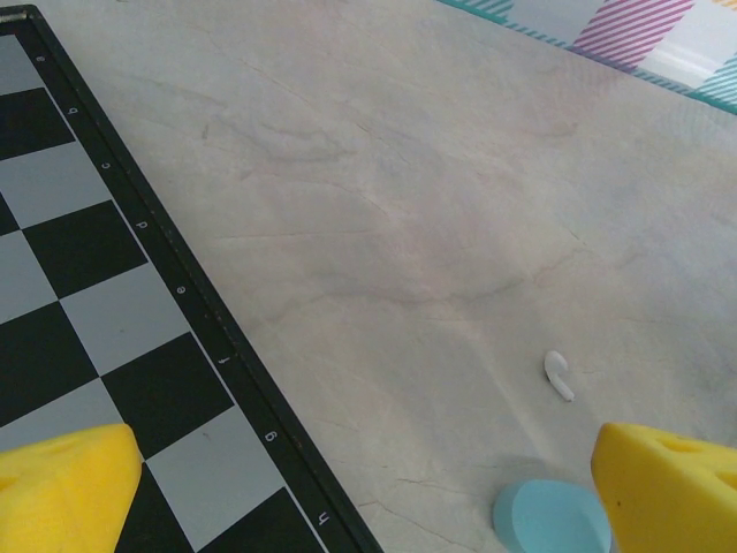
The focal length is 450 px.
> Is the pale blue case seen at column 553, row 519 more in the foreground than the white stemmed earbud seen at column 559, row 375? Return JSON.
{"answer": true}
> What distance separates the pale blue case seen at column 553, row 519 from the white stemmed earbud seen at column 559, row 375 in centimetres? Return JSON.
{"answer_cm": 9.8}
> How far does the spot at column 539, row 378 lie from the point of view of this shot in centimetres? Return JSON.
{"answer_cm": 29.5}
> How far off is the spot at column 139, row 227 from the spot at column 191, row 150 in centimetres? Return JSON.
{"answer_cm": 9.7}
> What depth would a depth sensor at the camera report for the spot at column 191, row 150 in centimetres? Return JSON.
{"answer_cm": 29.6}
